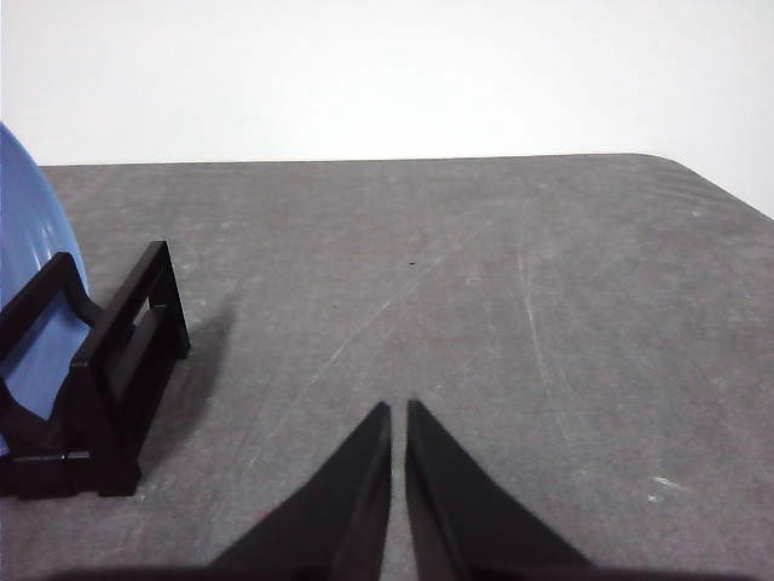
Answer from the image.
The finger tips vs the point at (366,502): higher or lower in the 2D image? Higher.
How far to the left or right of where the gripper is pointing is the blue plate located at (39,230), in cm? Left 20.8 cm.
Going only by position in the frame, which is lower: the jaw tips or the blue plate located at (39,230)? The jaw tips.
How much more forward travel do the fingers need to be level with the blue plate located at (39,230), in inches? About 8.1 in.
